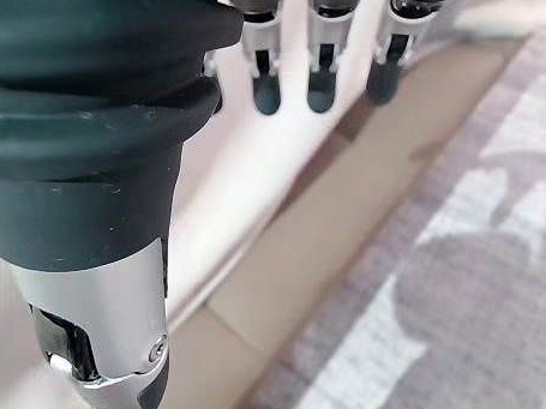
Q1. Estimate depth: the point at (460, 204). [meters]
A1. 0.539 m.

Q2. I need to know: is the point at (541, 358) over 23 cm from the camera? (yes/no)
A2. Yes.

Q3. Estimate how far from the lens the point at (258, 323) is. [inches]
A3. 11.3 in.

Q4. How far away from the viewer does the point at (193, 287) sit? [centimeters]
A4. 27.2 cm.

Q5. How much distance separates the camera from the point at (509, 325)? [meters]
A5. 0.468 m.

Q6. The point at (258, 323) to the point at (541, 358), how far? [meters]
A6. 0.375 m.

